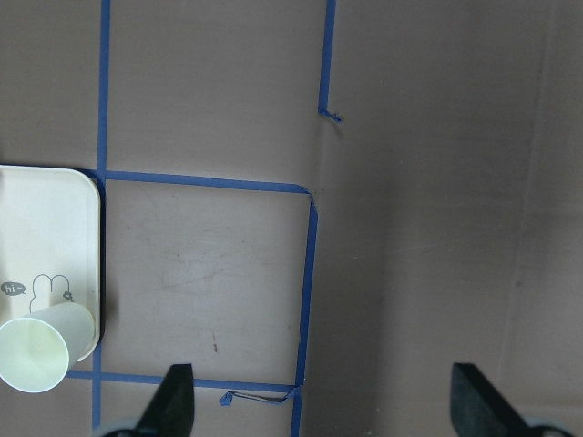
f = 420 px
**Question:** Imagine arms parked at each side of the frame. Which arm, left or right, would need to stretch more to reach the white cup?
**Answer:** Right

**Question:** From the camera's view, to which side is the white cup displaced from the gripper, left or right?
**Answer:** Left

